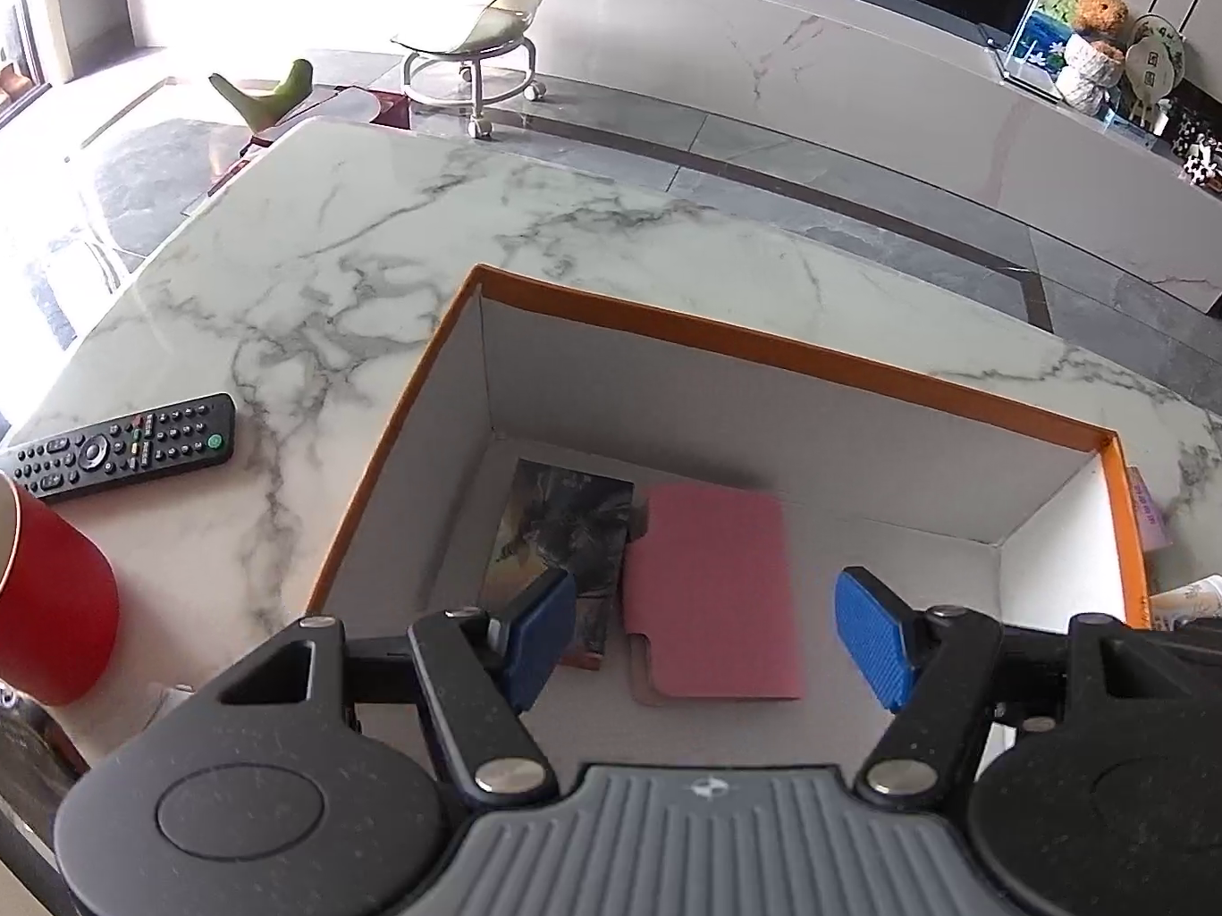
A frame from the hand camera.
Tell me: the dark picture-covered book or the counter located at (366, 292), which is nearer the camera? Answer: the dark picture-covered book
Jaw opening for the pink wallet? Answer: 0.078 m
The pink wallet is how far from the camera? Answer: 0.286 m
